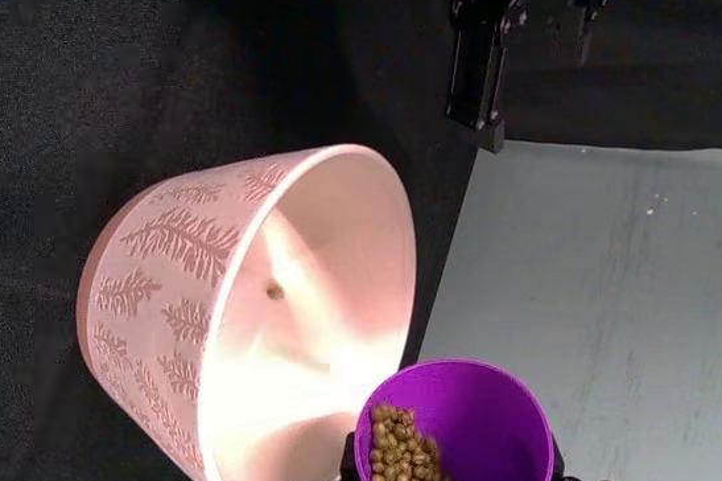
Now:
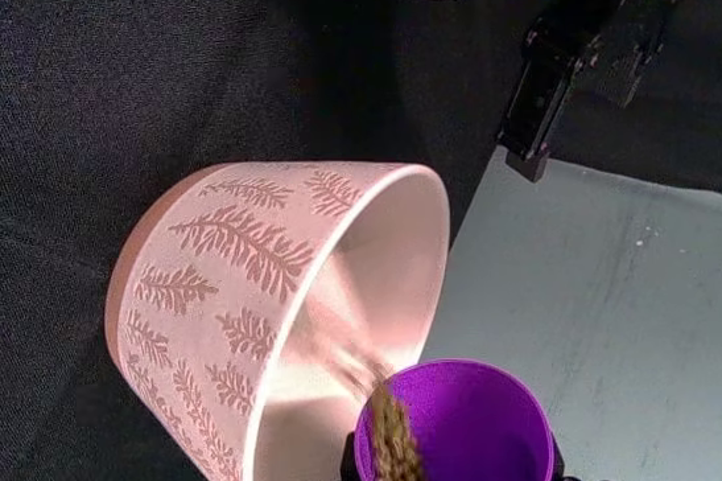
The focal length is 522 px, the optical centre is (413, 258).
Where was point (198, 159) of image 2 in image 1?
[149, 174]
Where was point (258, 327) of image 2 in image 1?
[195, 312]
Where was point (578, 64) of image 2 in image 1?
[504, 24]
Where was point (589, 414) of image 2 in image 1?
[623, 392]
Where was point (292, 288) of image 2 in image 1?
[221, 271]
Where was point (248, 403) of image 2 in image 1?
[194, 386]
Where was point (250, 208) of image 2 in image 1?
[188, 206]
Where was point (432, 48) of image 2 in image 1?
[387, 44]
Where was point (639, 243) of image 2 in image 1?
[650, 212]
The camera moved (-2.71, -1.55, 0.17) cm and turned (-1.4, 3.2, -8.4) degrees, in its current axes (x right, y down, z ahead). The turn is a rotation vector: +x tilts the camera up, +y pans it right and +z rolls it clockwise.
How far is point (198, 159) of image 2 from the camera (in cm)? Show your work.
Match in image 1: (149, 174)
Lens distortion: small
Corrected for the turn = (149, 174) rotated by (1.4, -3.2, 8.4) degrees = (127, 117)
Shift in x = 127 - 198 = -71 px
Pixels from centre = 127 - 413 = -286 px
Depth = (focal length * move right - pixels from centre * move ahead) / shift = (522 * (-2.71) - (-286) * 0.17) / (-71) = (-1414.62 - (-48.62)) / (-71) = -1366 / (-71) = 19.2 cm
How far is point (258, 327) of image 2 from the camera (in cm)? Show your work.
Match in image 1: (195, 312)
Lens distortion: small
Corrected for the turn = (195, 312) rotated by (1.4, -3.2, 8.4) degrees = (156, 265)
Shift in x = 156 - 258 = -102 px
Pixels from centre = 156 - 413 = -257 px
Depth = (focal length * move right - pixels from centre * move ahead) / shift = (522 * (-2.71) - (-257) * 0.17) / (-102) = (-1414.62 - (-43.69)) / (-102) = -1370.93 / (-102) = 13.4 cm
